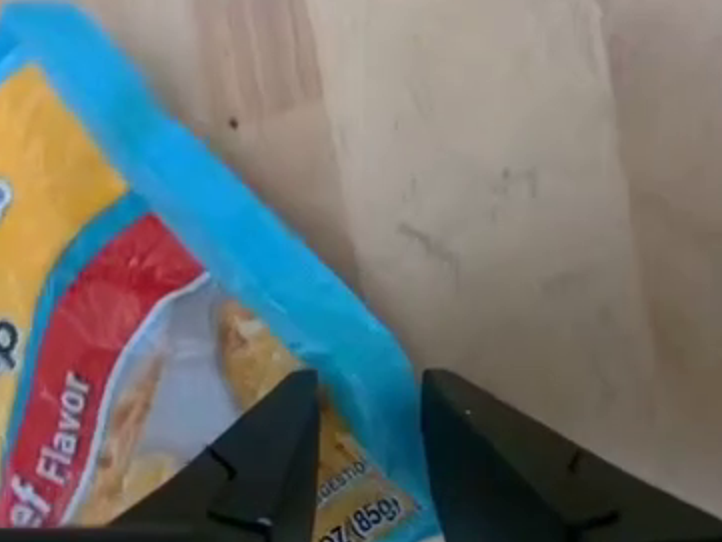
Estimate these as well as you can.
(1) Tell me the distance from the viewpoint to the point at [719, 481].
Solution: 97 mm.
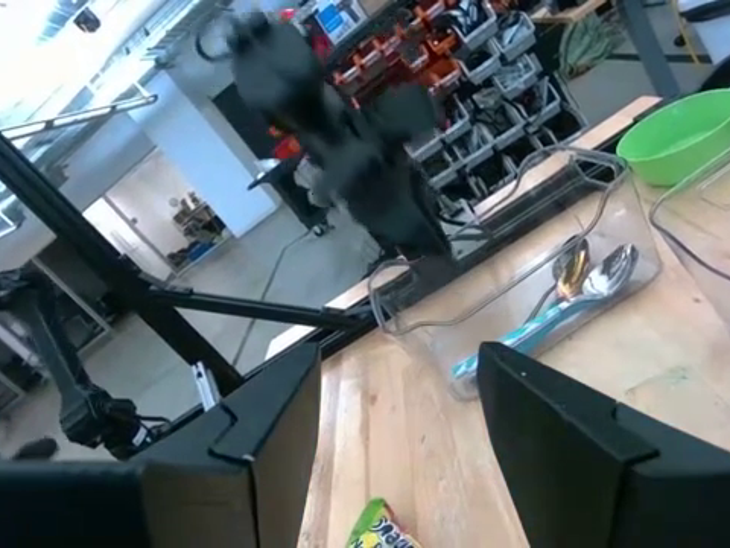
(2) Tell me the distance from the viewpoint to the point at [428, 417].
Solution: 486 mm.
